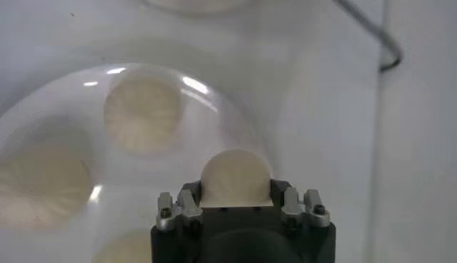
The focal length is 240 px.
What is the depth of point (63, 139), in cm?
24.9
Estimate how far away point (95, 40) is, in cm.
27.7
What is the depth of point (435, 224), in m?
0.377
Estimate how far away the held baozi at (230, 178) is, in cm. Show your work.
Physical size ≈ 6.7 cm
Edges: (201, 178), (270, 178)
Apparent size = 270 - 201 = 69 px
Distance from the camera = focal length * physical size / apparent size = 240 * 6.7 / 69 = 23.3 cm
